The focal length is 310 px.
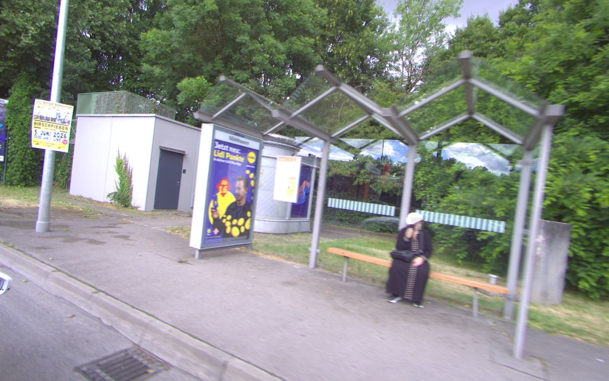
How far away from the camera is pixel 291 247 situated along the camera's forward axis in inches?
276

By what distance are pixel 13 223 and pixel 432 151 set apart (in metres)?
10.6

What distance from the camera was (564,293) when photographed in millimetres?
6179

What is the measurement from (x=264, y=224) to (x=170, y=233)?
2703mm

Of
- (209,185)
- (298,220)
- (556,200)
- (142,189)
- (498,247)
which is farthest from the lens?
(142,189)

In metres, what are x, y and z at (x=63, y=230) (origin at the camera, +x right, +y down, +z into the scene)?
(-4.75, 0.60, 6.14)

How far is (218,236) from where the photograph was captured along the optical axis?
549 centimetres

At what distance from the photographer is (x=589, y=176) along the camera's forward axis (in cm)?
608

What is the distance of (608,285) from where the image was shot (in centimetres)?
579

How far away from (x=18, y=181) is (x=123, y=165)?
663 centimetres

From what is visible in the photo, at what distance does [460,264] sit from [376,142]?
6762 millimetres

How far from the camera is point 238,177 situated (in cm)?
577

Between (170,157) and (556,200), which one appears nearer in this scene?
(556,200)

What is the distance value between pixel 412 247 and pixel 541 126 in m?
2.06

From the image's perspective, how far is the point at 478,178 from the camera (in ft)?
25.7

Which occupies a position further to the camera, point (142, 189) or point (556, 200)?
point (142, 189)

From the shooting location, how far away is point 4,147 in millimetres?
14131

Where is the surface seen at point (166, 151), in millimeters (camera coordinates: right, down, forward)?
(-5270, -1737, 11858)

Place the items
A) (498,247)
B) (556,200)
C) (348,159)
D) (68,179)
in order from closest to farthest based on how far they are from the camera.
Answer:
1. (556,200)
2. (498,247)
3. (348,159)
4. (68,179)

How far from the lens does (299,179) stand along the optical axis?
5844 millimetres

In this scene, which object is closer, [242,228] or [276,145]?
[242,228]

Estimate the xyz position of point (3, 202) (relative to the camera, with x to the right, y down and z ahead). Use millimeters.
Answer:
(-8513, 103, 8814)

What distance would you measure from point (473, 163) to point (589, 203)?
252 cm
